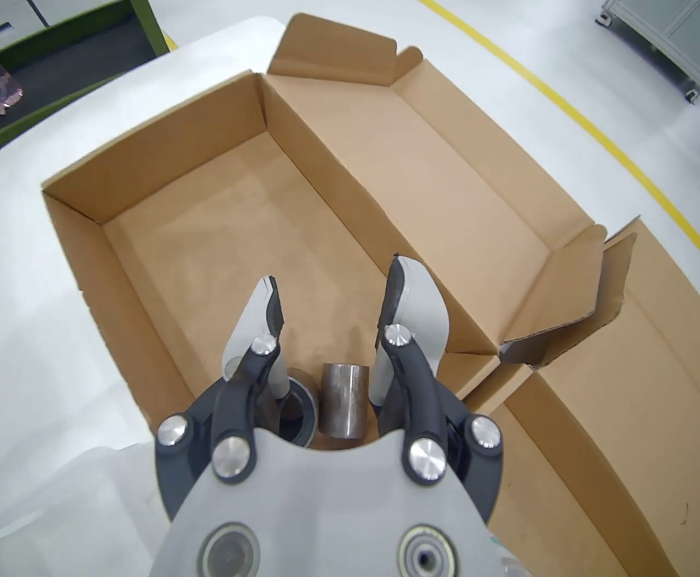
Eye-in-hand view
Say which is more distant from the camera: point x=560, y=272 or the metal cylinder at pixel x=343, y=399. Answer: point x=560, y=272
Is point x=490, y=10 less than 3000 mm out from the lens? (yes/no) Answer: Yes
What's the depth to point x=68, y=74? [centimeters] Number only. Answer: 54.7
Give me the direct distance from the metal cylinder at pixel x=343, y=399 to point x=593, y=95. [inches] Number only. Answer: 85.0
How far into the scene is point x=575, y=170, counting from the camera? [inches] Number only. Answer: 45.4
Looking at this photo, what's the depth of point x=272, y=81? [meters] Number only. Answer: 0.234
